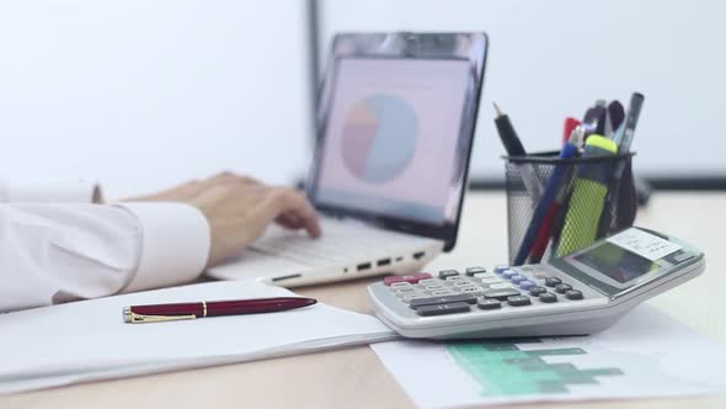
Prompt: bigger one? the calculator near [538, 291] vs the red pen near [212, 309]
Return JSON.
Response: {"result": "calculator"}

Prompt: Width across the red pen near [212, 309], please. (in centimeters) Return JSON.
Response: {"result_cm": 0.9}

Prompt: how long the blue pen near [549, 195] in real life
(in centimeters) Return JSON.
Response: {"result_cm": 12.4}

Prompt: How wide is the blue pen near [549, 195] where the fingers would close on it (centimeters)? Return JSON.
Response: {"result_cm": 1.0}

